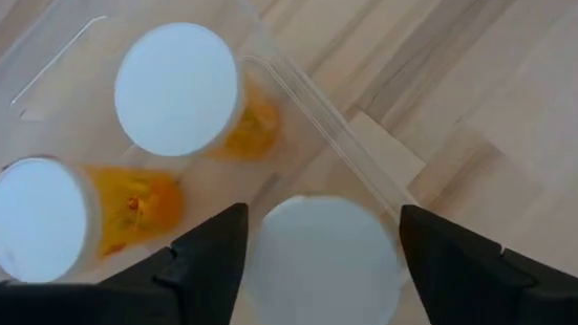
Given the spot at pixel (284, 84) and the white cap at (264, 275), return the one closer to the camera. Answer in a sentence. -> The nearer one is the white cap at (264, 275).
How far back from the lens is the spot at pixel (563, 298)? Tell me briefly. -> Somewhere near 4.8 cm.
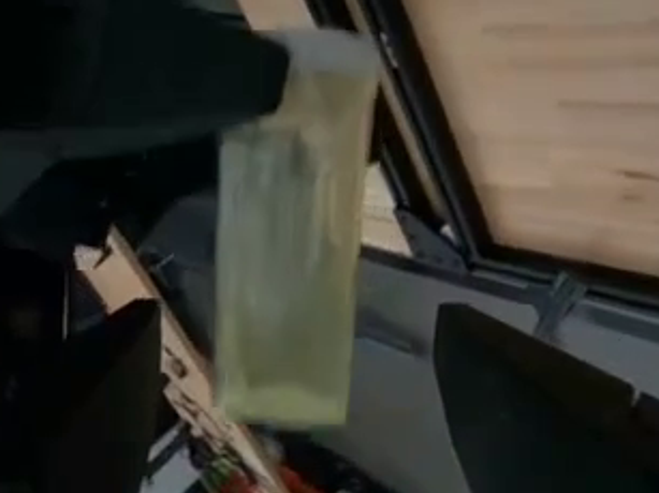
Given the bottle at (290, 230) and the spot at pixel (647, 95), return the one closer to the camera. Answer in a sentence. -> The nearer one is the bottle at (290, 230).
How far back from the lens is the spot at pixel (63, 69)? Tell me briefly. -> Somewhere near 11.7 cm.
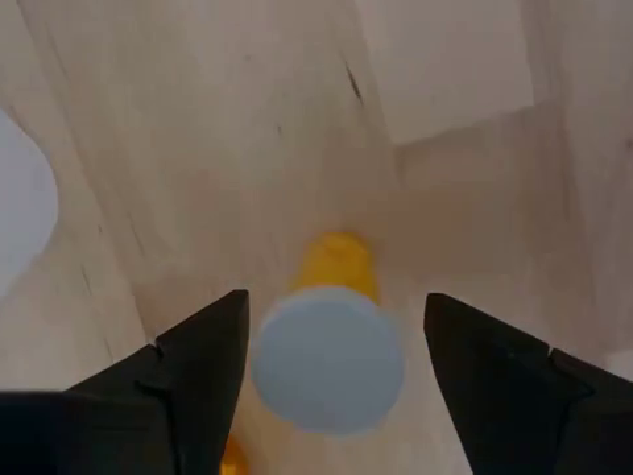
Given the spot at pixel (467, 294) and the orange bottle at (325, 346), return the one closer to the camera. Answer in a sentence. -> The nearer one is the orange bottle at (325, 346).
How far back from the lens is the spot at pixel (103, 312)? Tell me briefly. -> Somewhere near 14.2 cm.
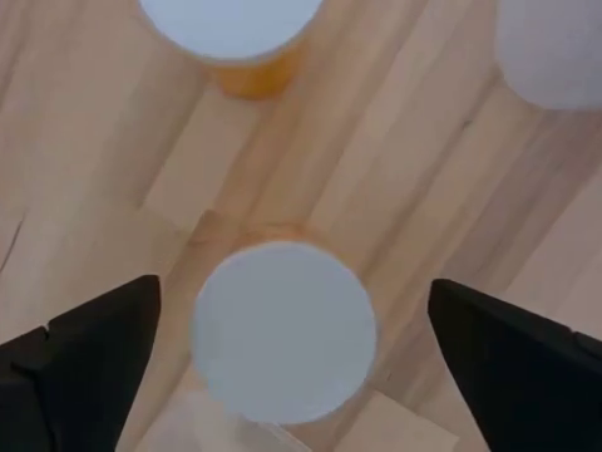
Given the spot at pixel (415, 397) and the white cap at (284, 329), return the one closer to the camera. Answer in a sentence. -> The nearer one is the white cap at (284, 329).
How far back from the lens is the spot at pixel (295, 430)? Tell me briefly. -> Somewhere near 16.5 cm.
